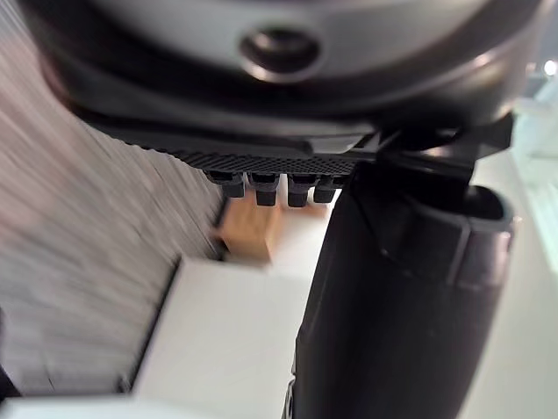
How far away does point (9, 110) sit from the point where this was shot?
Around 0.754 meters.
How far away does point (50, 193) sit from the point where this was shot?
Around 0.886 meters.
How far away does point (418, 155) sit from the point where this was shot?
Around 0.050 meters.
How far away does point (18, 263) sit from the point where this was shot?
Around 0.812 meters.
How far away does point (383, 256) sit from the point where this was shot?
Around 0.052 meters.
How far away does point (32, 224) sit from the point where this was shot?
Around 0.845 meters.
